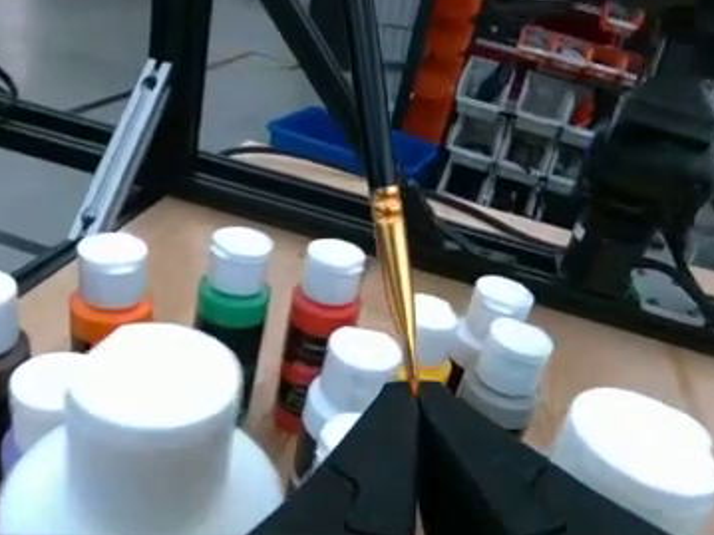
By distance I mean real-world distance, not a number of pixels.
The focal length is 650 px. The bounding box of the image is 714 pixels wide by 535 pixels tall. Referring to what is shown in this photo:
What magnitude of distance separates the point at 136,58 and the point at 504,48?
2.58 metres

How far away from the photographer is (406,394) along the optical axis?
0.10m

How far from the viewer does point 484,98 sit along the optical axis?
6.729 ft

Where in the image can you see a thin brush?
(376,174)

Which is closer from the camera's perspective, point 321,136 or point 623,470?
point 623,470

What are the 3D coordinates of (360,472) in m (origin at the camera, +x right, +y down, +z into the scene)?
(0.000, 0.023, 0.071)

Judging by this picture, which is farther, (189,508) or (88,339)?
(88,339)

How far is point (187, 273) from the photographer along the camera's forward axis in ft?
1.44

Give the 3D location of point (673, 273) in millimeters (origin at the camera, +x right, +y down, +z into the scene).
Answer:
(242, 5, 496)

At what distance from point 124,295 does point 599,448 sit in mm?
198

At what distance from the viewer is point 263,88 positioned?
3721 mm

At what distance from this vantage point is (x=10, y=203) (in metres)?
2.20

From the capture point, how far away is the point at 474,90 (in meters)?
2.07

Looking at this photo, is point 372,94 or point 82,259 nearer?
point 372,94

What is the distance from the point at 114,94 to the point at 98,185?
307.0cm

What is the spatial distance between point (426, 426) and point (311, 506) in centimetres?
2.8

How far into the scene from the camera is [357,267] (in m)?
0.29

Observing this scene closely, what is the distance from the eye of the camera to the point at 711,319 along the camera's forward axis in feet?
1.61
